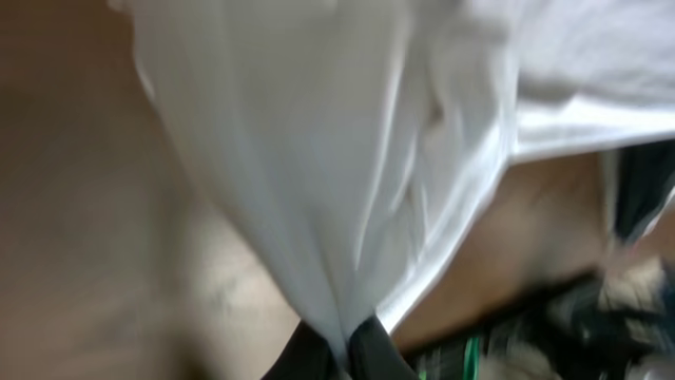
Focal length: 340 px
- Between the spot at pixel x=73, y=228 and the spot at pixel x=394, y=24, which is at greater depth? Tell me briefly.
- That would be the spot at pixel x=394, y=24.
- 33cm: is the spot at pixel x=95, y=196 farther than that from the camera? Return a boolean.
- false
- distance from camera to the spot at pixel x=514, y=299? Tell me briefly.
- I'd estimate 56.4cm.
